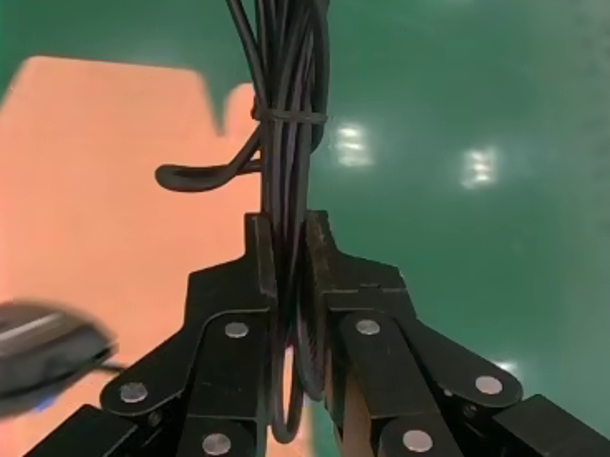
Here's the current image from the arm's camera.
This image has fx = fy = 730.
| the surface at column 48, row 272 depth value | 0.43 metres. |
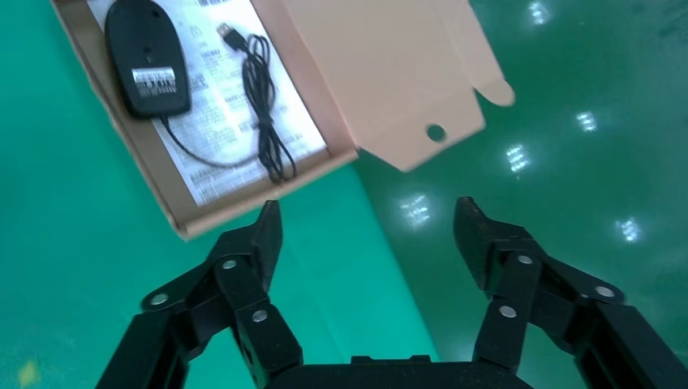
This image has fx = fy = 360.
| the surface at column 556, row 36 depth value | 0.58 metres. |
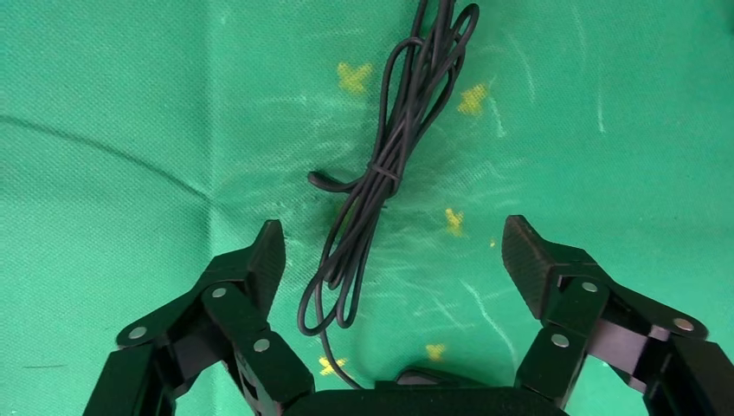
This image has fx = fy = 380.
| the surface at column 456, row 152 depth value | 0.18 metres. |
